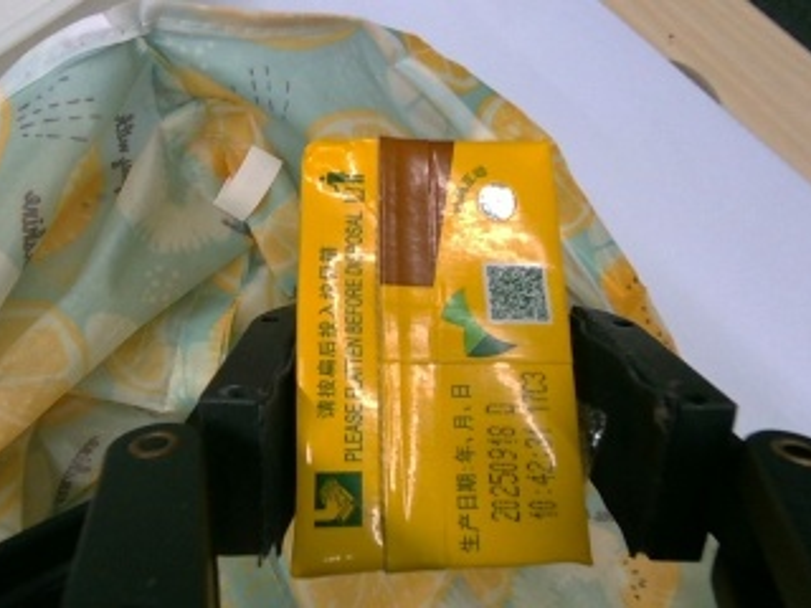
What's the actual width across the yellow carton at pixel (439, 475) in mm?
about 41 millimeters
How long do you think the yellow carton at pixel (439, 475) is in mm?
about 65 millimeters
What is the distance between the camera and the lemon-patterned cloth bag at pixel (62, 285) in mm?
about 130 millimeters
